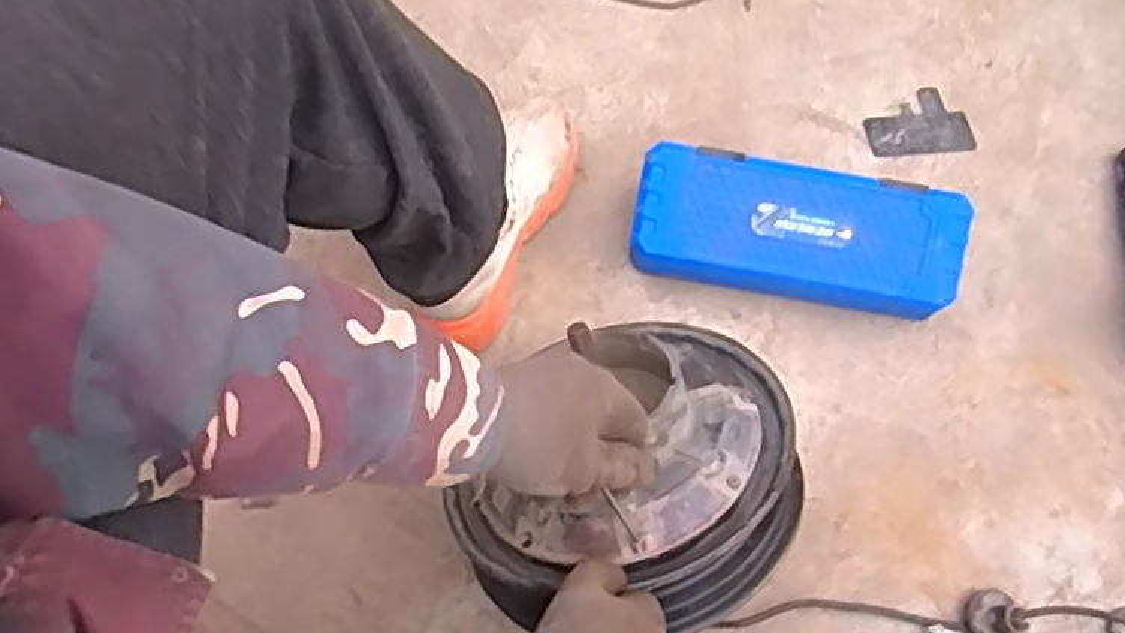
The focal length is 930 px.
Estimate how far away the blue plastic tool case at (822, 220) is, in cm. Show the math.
Opposite edges: (633, 205), (964, 263)
Physical size ≈ 32.5 cm
Size in the image = √((964 − 633)² + (263 − 205)²) = 336 px
Depth = focal length × physical size / size in the image = 930 × 32.5 / 336 = 90.0 cm
